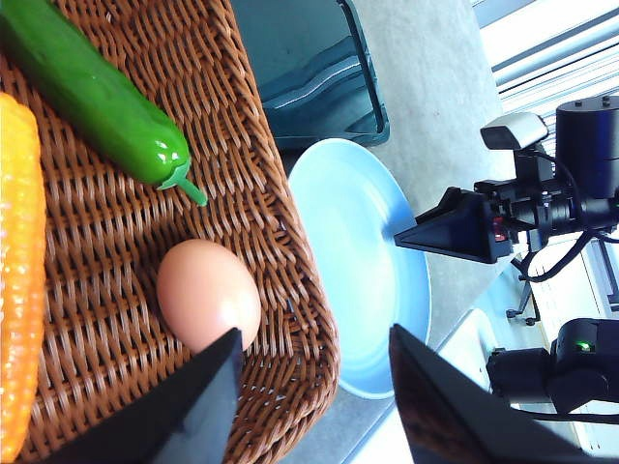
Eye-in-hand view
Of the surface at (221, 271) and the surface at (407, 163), the surface at (407, 163) is lower.
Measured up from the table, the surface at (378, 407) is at 0.000 m.
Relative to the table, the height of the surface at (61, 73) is 0.029 m.
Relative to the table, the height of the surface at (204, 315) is 0.040 m.
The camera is 0.210 m above the table.
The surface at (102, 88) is 0.036 m above the table.
